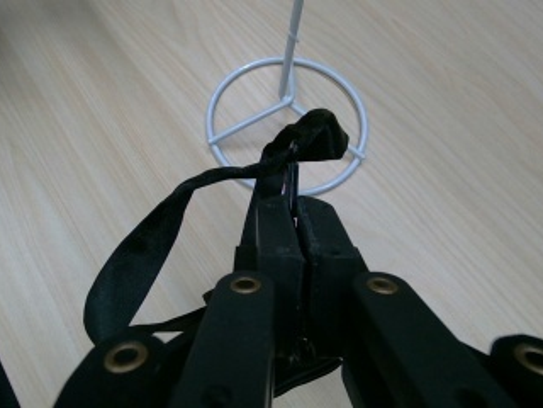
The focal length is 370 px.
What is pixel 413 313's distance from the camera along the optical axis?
6.5 centimetres

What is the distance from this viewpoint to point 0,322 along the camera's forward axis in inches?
9.31

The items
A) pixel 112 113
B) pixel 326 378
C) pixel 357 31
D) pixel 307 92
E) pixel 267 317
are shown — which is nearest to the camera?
pixel 267 317

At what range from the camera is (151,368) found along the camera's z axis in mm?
55

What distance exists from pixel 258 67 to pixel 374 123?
0.115 metres

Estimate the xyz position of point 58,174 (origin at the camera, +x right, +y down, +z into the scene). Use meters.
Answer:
(-0.165, -0.023, 0.279)

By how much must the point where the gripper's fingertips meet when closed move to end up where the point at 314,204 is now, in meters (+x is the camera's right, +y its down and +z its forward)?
(0.008, -0.006, 0.003)

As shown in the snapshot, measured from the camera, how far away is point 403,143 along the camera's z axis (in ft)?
1.043

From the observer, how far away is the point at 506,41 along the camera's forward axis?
373 mm

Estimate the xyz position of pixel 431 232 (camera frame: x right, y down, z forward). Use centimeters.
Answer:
(12.5, 2.2, 29.1)

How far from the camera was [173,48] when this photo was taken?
33.5cm

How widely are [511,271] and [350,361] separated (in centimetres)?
26.8

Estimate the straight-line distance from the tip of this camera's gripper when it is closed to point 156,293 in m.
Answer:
0.174

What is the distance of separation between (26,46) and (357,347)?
38.2 cm

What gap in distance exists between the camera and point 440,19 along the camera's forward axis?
0.377 meters

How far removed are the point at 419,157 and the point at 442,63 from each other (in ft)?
0.358

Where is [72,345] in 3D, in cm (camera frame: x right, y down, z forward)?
(-13.1, 9.3, 23.6)

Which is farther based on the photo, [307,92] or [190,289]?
[307,92]

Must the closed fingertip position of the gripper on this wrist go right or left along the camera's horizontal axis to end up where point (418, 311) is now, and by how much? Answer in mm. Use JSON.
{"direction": "right", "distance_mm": 21}

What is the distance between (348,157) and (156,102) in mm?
168

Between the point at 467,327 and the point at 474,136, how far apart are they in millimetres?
163

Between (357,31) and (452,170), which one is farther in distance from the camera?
(357,31)

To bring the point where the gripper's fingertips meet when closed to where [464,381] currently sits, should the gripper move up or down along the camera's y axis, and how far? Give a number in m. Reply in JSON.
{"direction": "down", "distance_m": 0.018}

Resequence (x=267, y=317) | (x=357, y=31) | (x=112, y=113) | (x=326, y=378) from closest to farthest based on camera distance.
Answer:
(x=267, y=317), (x=326, y=378), (x=112, y=113), (x=357, y=31)

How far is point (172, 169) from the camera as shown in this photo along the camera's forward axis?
29.0 cm

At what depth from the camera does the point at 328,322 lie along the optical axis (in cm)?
8.1

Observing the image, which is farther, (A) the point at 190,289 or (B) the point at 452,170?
(B) the point at 452,170
